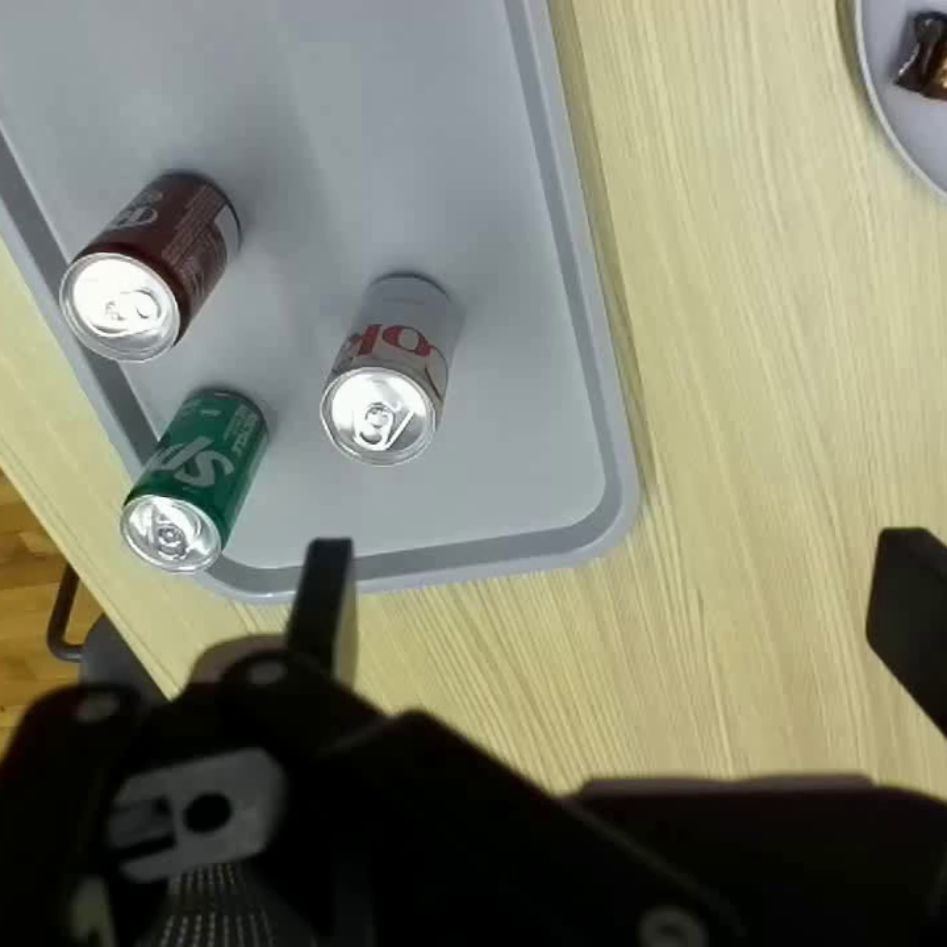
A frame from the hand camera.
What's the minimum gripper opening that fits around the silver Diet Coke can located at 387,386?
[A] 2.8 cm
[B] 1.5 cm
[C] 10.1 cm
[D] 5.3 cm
D
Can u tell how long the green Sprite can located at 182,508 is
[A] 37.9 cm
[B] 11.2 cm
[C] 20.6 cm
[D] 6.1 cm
B
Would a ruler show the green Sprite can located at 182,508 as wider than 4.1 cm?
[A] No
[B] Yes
B
